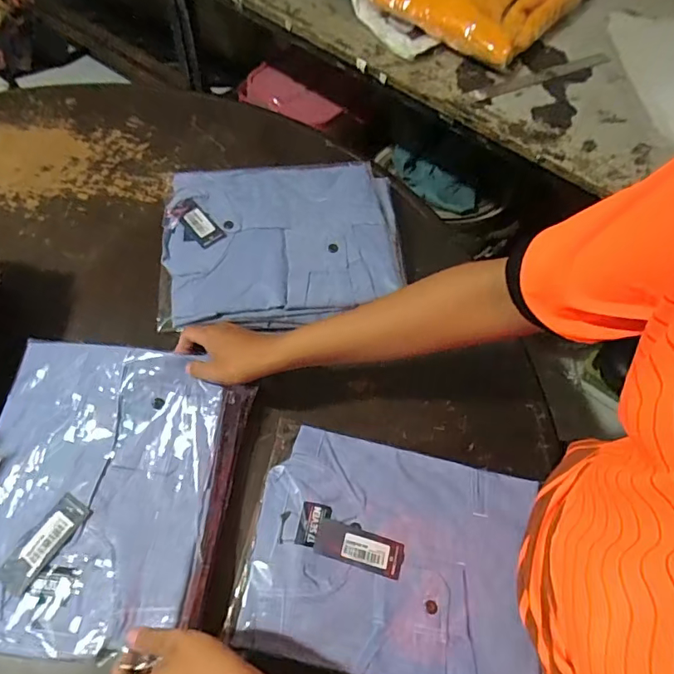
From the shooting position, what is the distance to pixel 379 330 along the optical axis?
1.600 ft

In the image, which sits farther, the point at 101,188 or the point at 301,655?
the point at 101,188

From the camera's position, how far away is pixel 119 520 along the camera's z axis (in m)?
0.50

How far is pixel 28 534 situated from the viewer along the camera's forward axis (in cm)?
49.5

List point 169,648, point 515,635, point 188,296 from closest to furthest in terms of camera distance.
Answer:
point 169,648 < point 515,635 < point 188,296

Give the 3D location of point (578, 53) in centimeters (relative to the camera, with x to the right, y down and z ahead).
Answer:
(44.6, -52.8, 93.1)

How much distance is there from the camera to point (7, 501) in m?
0.51

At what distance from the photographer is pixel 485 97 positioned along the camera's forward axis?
86.0 cm

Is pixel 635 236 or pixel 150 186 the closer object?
pixel 635 236

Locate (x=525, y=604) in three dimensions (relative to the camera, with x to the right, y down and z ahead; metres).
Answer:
(0.193, 0.276, 0.518)

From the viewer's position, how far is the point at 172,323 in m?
0.62

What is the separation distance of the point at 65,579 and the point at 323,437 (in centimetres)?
31.2

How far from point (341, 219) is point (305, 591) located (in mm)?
487

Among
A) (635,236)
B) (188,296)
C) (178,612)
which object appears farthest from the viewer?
(188,296)

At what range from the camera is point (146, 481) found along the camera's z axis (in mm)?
526

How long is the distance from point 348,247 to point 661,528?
0.50m

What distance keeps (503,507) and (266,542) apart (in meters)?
0.28

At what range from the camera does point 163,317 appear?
2.069 feet

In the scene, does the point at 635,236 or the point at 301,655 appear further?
the point at 301,655

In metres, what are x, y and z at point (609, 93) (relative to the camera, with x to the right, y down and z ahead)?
(0.483, -0.434, 0.895)

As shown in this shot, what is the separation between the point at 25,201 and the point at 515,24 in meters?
0.92

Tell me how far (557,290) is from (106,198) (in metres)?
0.71

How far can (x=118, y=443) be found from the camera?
545 millimetres
